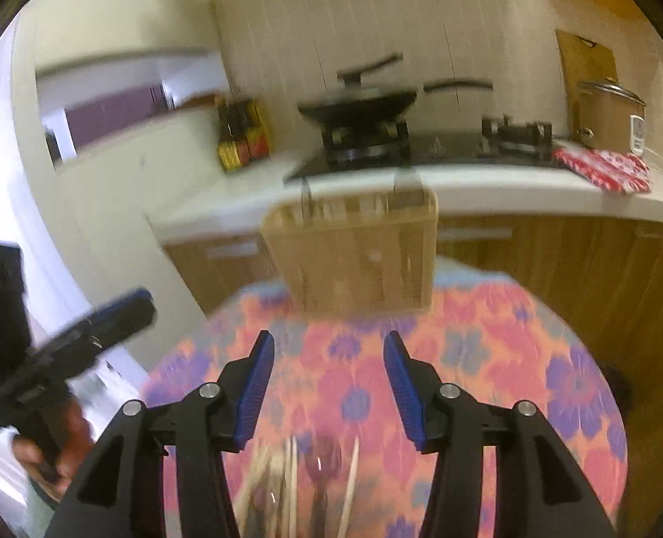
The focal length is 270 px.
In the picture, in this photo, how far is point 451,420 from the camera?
0.063 meters

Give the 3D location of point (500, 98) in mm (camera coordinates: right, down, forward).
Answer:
(590, -600, 678)

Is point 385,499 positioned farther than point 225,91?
No

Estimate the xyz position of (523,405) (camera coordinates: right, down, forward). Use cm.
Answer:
(6.2, 4.3, 6.3)

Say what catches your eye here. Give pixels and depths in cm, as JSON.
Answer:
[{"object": "dark reddish spoon", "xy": [326, 462], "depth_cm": 20.7}]

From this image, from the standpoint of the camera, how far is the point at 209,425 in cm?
6.2

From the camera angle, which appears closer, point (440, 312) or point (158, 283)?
point (440, 312)

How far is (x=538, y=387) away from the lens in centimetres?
20.3

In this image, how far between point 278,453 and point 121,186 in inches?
24.55

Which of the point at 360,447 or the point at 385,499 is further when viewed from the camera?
the point at 360,447

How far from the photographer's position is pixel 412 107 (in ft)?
2.602

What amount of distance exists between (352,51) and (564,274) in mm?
913

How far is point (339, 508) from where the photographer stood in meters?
0.167

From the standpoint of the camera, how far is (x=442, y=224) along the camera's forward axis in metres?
0.423

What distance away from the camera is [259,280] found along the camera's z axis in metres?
0.608

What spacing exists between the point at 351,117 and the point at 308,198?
0.349m

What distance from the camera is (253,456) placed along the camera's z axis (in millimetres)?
219

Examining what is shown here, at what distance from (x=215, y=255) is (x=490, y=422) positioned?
0.613 metres
